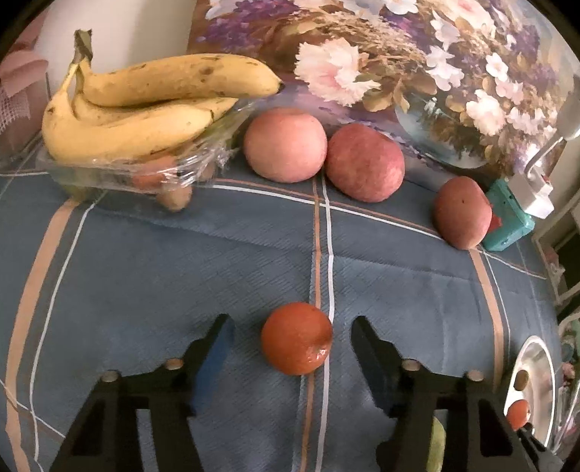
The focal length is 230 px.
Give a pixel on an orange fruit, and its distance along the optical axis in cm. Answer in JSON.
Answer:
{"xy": [296, 343], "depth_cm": 9.8}

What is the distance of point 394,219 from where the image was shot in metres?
0.207

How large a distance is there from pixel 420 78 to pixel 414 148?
87 mm

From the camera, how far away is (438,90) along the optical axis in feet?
0.582

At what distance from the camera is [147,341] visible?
102 mm

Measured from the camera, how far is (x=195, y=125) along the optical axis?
5.14 inches

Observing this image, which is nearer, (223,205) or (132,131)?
(132,131)

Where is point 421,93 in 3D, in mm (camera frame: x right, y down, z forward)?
(138, -155, 185)

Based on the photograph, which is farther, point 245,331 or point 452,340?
point 452,340

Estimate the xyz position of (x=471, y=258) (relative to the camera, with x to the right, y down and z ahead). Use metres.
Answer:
(0.209, 0.021, 0.208)

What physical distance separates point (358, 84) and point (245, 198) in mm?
160

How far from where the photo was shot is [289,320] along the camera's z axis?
103 mm

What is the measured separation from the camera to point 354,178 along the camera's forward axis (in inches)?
7.41

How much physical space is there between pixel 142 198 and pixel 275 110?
0.128 metres

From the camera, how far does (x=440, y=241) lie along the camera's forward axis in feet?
0.682

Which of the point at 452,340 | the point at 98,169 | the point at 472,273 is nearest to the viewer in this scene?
the point at 98,169

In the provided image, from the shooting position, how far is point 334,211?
0.189m

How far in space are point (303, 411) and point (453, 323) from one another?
0.478 ft
